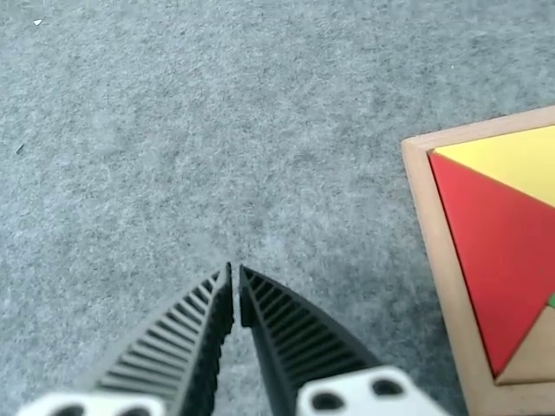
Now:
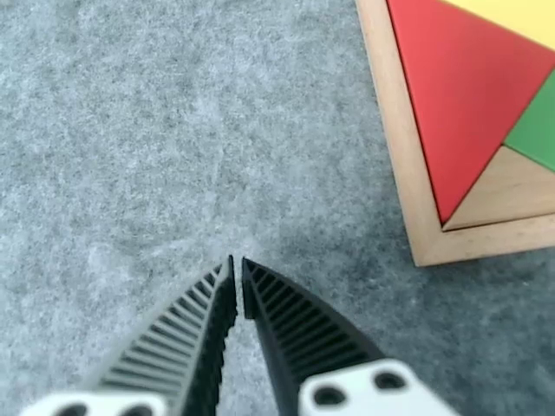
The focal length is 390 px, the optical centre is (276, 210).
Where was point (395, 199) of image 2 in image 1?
[447, 347]
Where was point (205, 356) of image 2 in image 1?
on the gripper
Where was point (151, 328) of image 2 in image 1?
on the gripper
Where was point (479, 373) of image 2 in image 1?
out of view
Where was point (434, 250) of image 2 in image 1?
[488, 404]
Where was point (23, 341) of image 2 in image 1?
out of view
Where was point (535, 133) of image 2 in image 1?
out of view
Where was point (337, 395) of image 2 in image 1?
on the gripper
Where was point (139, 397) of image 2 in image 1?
on the gripper
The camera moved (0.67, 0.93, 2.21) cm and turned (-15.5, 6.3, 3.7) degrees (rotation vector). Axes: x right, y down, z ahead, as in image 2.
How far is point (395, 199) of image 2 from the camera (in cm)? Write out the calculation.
In image 1: (447, 347)
Lens distortion: small
Without the rotation = (447, 347) rotated by (15.5, -6.3, -3.7) degrees = (395, 224)
Parallax in y = 224 − 199 = 25 px
Pixels from centre = 224 − 210 = 14 px
Depth = (focal length × move down − pixels from centre × move ahead) ÷ parallax = (390 × 0.93 − 14 × 2.21) ÷ 25 = (362.7 − 30.94) ÷ 25 = 331.76 ÷ 25 = 13.3 cm
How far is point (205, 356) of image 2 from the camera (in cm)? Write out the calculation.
In image 1: it moves with the camera, so can't triangulate
Estimated depth ≈ 8.9 cm
